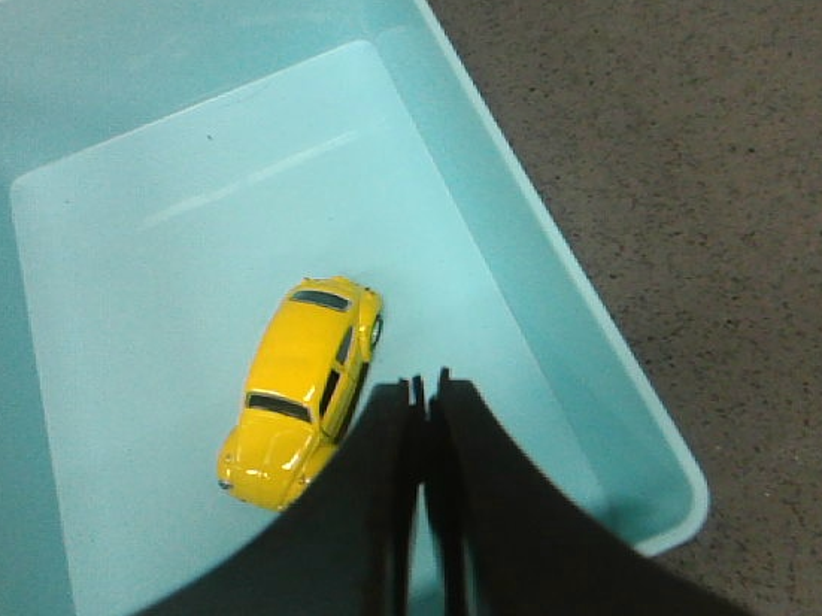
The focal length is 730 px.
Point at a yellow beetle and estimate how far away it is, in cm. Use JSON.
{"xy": [303, 391], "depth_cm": 29.5}
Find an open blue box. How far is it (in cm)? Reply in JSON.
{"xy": [184, 115], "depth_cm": 41.6}
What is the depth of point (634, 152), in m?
0.37
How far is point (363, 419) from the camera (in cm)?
10.6
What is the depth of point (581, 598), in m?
0.06
